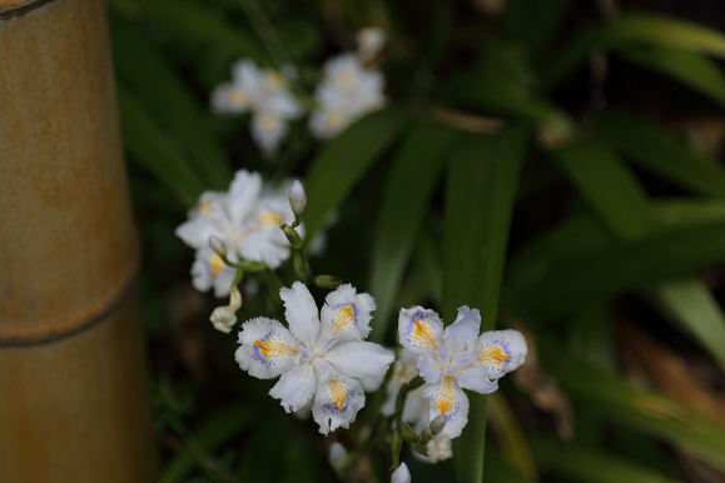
Question: Quick one: depth of the green leaf seen at (x=405, y=214)? No need to be exact. Spell it out.
Answer: twenty-two inches

Question: the flower petal seen at (x=301, y=313) or the cluster of white flowers seen at (x=329, y=94) nearer to camera
Answer: the flower petal

Question: Would the white flower seen at (x=316, y=353) be more than 12 inches from the camera in this shot? (Y/N)
Answer: Y

Question: What is the true 3D distance from the flower petal seen at (x=301, y=313) to the bamboo segment joint seen at (x=43, y=337)? No need to be exact. Spell it out.
Answer: four inches

